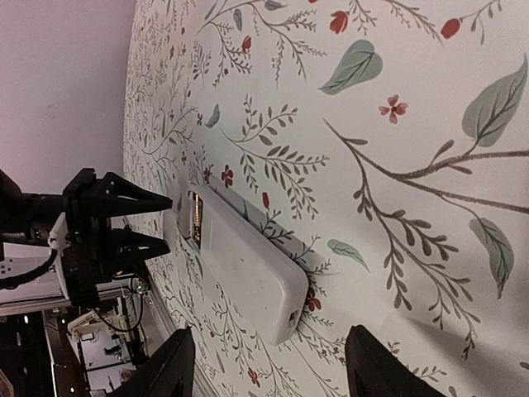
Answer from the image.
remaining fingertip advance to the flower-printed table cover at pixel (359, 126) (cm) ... 4.7
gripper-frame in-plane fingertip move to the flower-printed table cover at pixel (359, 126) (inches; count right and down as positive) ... [1.5, -2.7]
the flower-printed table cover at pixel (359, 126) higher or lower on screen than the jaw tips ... higher
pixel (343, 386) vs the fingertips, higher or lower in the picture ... lower
